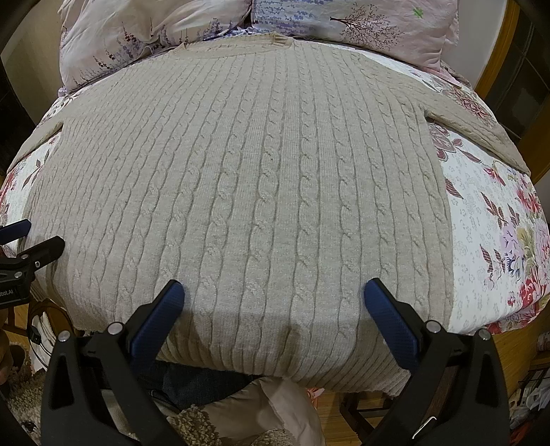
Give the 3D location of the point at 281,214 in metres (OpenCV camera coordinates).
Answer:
(0.003, -0.004, 0.112)

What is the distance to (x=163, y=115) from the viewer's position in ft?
0.517

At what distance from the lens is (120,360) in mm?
42

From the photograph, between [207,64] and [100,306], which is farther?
[207,64]

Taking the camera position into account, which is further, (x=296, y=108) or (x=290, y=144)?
(x=296, y=108)

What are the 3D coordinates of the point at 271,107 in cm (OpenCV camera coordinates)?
(-0.3, -9.3, 15.6)

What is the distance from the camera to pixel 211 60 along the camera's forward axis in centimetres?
22.9

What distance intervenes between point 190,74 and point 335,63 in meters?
0.182

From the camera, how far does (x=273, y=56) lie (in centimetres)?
22.4

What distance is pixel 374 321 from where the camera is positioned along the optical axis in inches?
3.27

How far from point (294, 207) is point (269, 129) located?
0.212 feet

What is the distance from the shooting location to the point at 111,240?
4.05 inches

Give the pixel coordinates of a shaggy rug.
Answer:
[202, 429]

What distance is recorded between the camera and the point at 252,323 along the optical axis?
90mm

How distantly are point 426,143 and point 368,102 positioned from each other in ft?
0.217

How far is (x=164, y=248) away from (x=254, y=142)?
8.6 cm

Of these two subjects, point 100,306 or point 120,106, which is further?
point 120,106

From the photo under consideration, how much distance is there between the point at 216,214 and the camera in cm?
11.2
